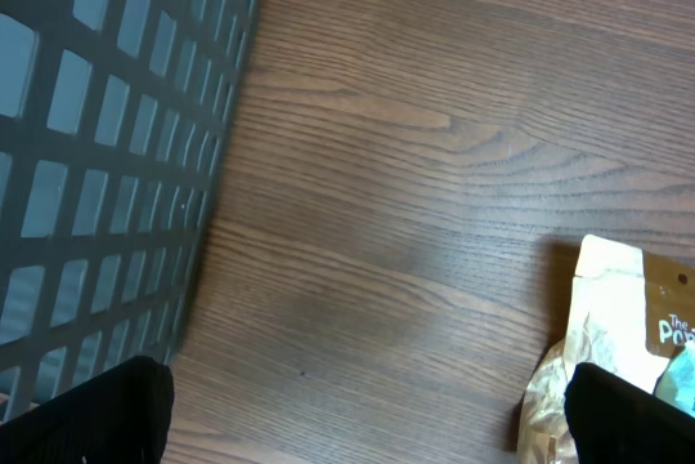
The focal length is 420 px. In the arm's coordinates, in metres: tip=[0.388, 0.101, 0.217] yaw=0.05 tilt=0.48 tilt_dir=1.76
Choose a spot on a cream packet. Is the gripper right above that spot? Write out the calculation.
Cream packet: at (650, 303)
Where the gripper would land: (382, 282)
Error right in the image ≈ 0.166 m
Error up in the image ≈ -0.005 m
Image right, in the arm's axes = (cos(yaw), sin(yaw)) = (cos(0.05), sin(0.05)) = (0.999, 0.050)
Image up, in the arm's axes = (-sin(yaw), cos(yaw)) = (-0.050, 0.999)
Move = error right × image right + error up × image up = 0.166 × (0.999, 0.050) + (-0.005) × (-0.050, 0.999) = (0.166, 0.003) m
New position = tip + move = (0.388, 0.101) + (0.166, 0.003) = (0.554, 0.104) m
Length of the move = √(0.166² + 0.003²) = 0.166 m
Lined up (within 0.02 m)? 0.166 ≥ 0.02, so no
